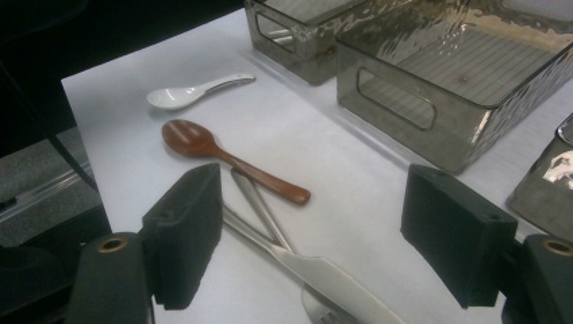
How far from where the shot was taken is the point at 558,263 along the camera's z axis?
0.189ft

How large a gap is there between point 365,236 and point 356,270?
0.028 m

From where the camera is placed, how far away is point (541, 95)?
0.266 metres

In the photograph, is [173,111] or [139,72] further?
[139,72]

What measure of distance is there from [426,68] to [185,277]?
0.371 meters

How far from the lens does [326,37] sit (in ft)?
1.049

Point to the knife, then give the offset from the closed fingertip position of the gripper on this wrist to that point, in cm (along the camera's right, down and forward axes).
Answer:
[325,273], offset (1.8, 7.0, 8.9)

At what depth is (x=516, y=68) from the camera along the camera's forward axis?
33.6cm

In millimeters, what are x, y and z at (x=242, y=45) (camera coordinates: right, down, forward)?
(-67, -180, 451)

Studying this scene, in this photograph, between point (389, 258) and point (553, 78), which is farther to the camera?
point (553, 78)

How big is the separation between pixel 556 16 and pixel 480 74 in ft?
0.372

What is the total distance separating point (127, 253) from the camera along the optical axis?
61 millimetres

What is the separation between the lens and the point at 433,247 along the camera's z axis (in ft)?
0.286

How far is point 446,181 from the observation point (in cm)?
8.6

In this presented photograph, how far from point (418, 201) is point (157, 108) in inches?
13.92

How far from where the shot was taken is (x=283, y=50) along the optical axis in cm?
37.1

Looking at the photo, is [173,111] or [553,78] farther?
[173,111]

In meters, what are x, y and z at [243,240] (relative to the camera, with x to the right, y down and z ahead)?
(-0.034, 0.064, 0.237)
